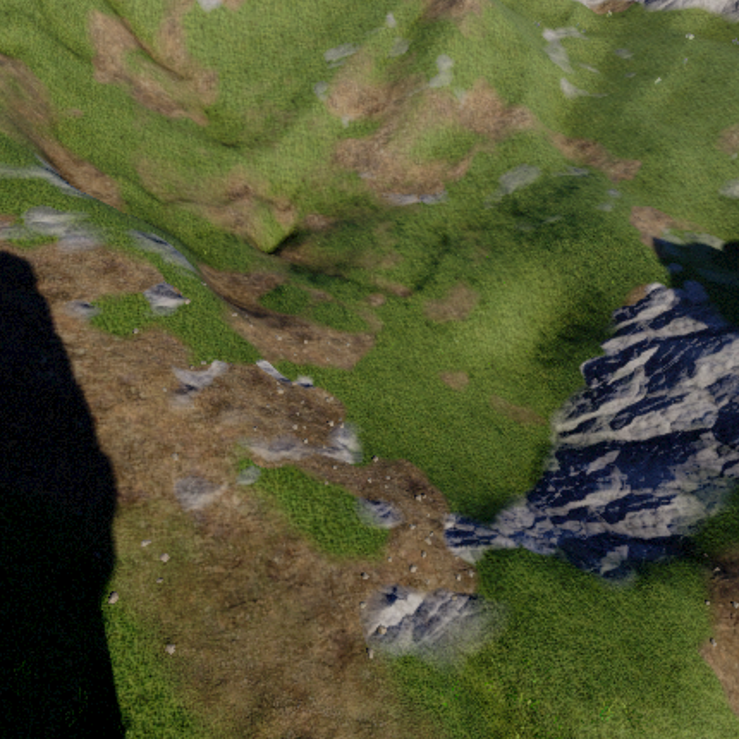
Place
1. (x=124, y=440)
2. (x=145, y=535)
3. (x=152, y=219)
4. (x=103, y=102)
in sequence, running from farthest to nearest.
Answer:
(x=103, y=102) → (x=152, y=219) → (x=124, y=440) → (x=145, y=535)

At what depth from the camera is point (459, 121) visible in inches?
1859

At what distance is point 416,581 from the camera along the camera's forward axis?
19.9 metres

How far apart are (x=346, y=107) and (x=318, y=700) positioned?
43.3m

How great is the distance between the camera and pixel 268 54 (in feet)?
150

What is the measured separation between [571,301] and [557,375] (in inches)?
251

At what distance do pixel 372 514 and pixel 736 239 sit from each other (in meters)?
38.5

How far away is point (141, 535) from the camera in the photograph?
17.1 m

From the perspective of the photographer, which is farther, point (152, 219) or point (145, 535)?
point (152, 219)

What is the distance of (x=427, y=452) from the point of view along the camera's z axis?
27102 millimetres

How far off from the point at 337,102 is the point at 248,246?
691 inches

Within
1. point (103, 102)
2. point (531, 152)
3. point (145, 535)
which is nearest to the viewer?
point (145, 535)

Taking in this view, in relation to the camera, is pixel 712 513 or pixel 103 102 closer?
pixel 712 513

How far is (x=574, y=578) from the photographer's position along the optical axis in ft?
71.0

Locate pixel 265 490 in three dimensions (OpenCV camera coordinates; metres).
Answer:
(-3.87, 4.41, 19.94)

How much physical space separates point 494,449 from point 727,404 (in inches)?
494

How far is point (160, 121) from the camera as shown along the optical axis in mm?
38549

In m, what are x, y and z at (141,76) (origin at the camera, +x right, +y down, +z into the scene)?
(-17.23, -22.07, 39.87)

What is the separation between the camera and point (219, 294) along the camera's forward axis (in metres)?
29.9

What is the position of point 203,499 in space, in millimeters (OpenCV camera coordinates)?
(-5813, 4485, 18784)

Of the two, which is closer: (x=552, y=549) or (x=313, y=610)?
(x=313, y=610)

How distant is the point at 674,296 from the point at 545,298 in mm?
7600

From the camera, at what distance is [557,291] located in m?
38.7
